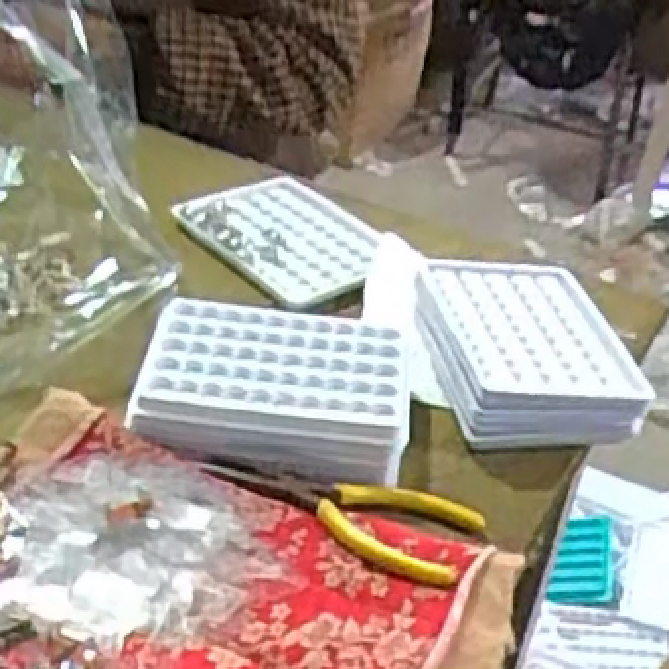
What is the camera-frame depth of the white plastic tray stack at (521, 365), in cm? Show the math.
Edge pixels: (433, 368), (642, 370)
True size across the line of sight ≈ 11.2 cm
Size in pixels = √((642 - 433)² + (370 - 368)²) = 209 px
Focal length ≈ 1160 px
Distance from the camera = focal length · true size / size in pixels = 1160 · 11.2 / 209 = 62.2 cm
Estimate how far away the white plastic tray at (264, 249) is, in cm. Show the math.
Edge pixels: (210, 193), (358, 290)
True size across the line of sight ≈ 10.8 cm
Size in pixels = √((358 - 210)² + (290 - 193)²) = 177 px
Distance from the camera = focal length · true size / size in pixels = 1160 · 10.8 / 177 = 70.8 cm
